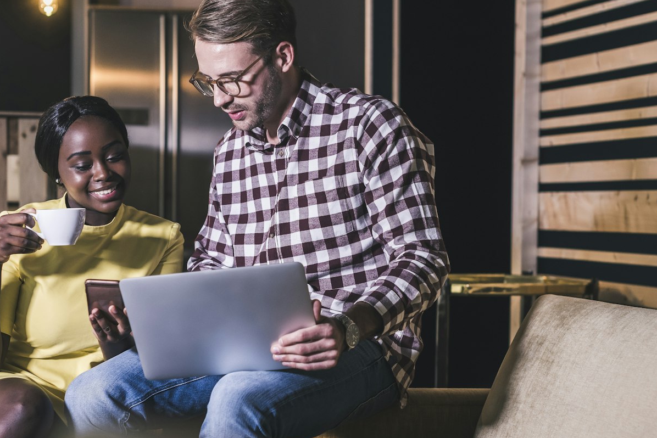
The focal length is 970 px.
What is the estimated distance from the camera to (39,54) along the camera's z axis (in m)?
6.41

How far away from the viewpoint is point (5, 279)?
2.21 metres

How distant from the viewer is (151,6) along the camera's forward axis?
20.4 feet

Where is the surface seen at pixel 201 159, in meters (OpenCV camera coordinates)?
(-0.76, -0.35, 5.80)

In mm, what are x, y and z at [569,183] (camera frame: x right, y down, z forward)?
(921, -138, 3719)

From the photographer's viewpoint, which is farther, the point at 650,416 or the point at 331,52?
the point at 331,52

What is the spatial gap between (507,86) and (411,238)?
2184 millimetres

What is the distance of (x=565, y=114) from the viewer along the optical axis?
148 inches

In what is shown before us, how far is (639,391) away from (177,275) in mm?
796

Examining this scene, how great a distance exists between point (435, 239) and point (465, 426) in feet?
1.45

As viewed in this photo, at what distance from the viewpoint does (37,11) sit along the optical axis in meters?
6.41

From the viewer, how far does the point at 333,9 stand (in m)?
4.65

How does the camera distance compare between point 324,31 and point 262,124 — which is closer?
point 262,124

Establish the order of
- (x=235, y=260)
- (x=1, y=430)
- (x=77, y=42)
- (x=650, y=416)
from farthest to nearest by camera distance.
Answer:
(x=77, y=42), (x=235, y=260), (x=1, y=430), (x=650, y=416)

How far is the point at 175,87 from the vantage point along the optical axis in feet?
18.8

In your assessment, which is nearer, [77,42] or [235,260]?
[235,260]

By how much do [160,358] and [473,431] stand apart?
0.74 meters

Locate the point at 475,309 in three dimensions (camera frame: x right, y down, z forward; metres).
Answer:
(0.61, 0.38, 4.02)

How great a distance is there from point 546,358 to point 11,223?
113 cm

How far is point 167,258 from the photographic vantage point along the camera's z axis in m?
2.40

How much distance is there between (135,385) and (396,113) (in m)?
0.78

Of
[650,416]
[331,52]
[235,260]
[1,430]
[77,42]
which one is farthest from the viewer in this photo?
[77,42]

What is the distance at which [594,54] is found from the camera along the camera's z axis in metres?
3.52
